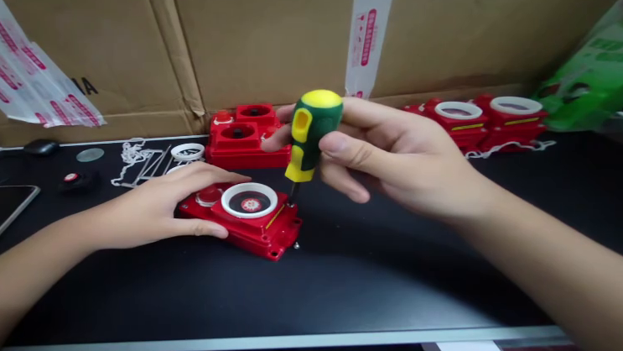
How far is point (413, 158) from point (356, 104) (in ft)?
0.18

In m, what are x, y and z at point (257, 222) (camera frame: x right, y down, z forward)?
(-0.049, 0.055, 0.227)

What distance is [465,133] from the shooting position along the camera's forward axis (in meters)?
0.43

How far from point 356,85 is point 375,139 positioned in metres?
0.29

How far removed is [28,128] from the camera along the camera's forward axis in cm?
34.1

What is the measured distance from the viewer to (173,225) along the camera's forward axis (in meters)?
0.22

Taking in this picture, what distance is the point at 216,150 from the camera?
33.9cm

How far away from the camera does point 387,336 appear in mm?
245

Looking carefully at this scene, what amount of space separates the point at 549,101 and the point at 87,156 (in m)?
0.73

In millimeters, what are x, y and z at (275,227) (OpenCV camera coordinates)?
(-36, 66, 252)

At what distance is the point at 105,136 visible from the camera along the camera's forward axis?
1.301ft

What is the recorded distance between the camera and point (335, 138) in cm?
17.1

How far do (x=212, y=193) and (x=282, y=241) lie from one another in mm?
96

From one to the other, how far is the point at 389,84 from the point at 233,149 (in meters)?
0.28

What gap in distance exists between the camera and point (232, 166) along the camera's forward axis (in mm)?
353

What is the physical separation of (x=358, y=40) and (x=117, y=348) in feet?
1.73

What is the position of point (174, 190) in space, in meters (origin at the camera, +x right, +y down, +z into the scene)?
(-0.123, 0.017, 0.213)

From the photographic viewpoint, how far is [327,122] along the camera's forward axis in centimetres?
16.0
